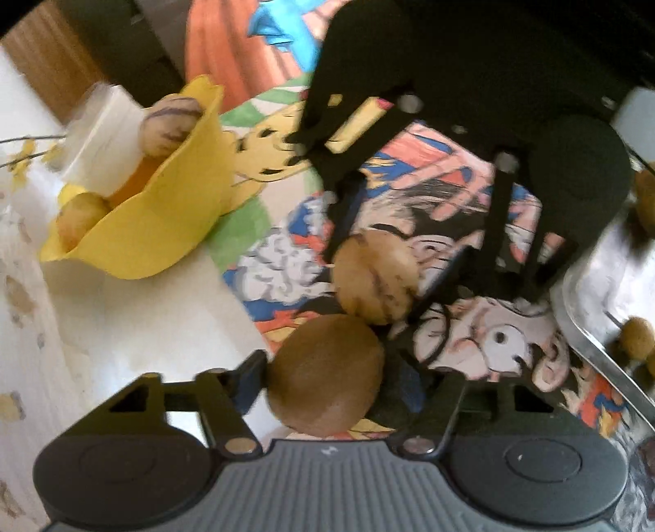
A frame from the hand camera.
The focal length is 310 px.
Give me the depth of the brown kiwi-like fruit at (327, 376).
~5.0 in
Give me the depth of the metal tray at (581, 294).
~5.6 in
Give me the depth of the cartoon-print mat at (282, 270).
~8.3 in
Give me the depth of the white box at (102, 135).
~5.6 in
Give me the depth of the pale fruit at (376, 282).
~5.6 in
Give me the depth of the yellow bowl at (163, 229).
~7.7 in
